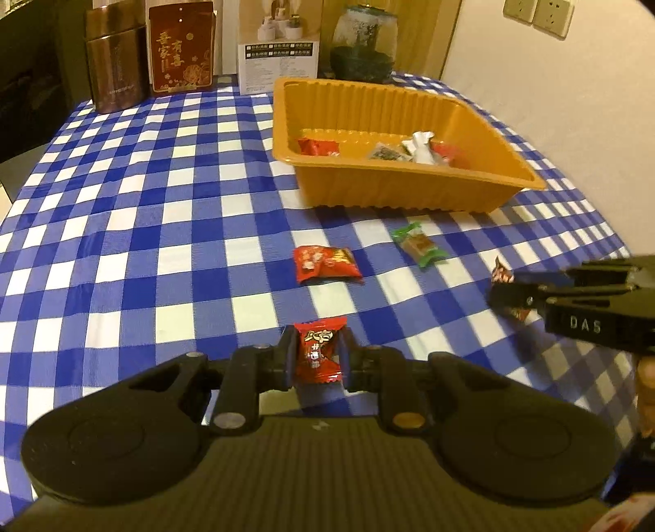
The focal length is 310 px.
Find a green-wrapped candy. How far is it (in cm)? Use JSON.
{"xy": [418, 244], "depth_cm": 23.6}
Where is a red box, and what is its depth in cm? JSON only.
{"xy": [181, 51], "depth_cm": 37.0}
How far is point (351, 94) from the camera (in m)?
0.348
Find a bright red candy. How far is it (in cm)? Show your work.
Location: (318, 348)
Edge pixels: (319, 384), (320, 319)
Size in the image = √((320 − 319)² + (384 − 319)²) = 65 px
True size ≈ 3.2 cm
Depth = focal length × true size / size in the image = 310 × 3.2 / 65 = 15.3 cm
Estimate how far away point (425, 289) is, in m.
0.223
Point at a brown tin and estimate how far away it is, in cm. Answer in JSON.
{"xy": [115, 69], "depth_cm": 32.9}
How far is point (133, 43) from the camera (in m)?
0.323
